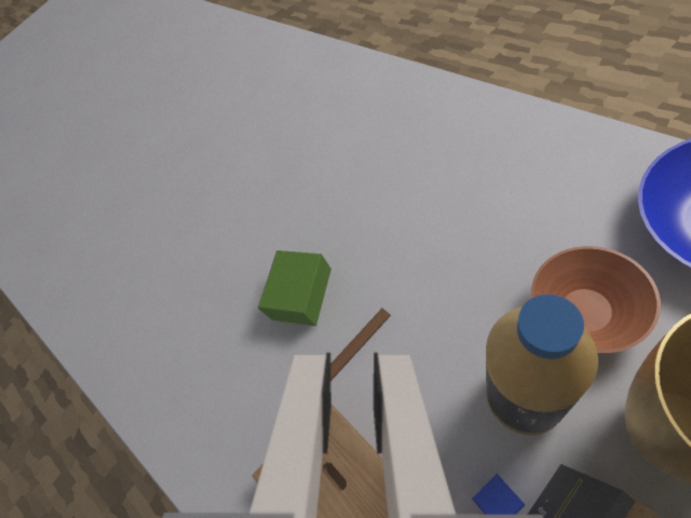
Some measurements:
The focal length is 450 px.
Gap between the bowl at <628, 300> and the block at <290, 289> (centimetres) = 19.6
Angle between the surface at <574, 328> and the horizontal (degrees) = 0
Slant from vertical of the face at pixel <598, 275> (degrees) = 42
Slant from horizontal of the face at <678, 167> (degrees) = 44
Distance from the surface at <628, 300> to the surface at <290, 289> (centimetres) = 29.4
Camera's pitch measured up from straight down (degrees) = 32
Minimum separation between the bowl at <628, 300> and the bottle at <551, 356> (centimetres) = 1.4
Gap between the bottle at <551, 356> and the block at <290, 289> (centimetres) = 17.0
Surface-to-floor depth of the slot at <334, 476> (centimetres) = 1.3
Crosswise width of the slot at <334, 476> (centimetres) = 1.0
